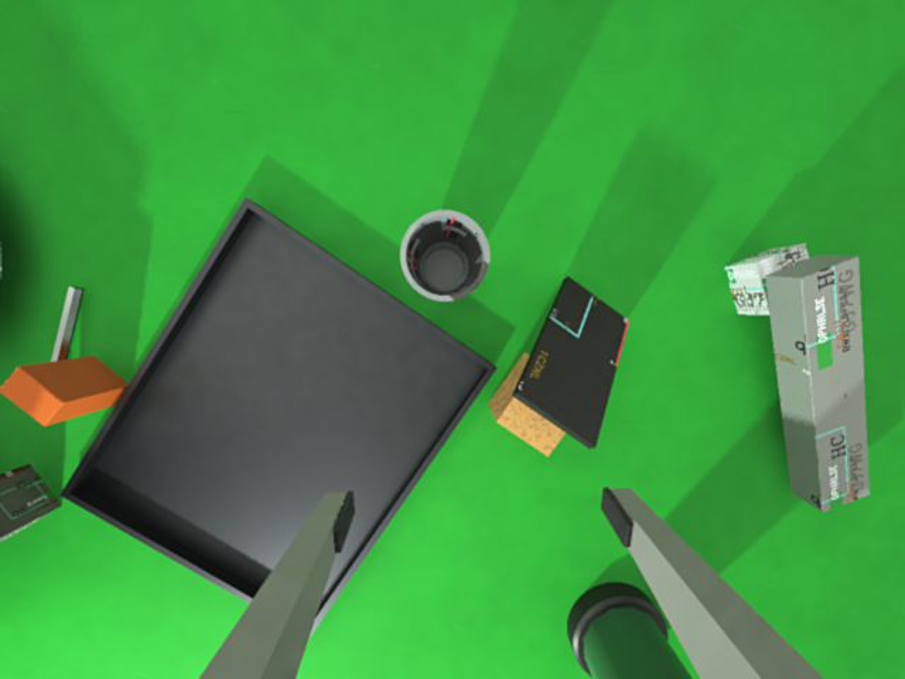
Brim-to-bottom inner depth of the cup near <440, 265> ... 8 centimetres
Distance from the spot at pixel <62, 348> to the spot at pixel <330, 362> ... 22 centimetres
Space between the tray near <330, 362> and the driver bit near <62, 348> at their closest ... 6 centimetres
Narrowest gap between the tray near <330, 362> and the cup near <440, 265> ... 2 centimetres
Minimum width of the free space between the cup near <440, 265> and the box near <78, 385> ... 26 centimetres
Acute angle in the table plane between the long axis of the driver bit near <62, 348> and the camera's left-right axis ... 72°
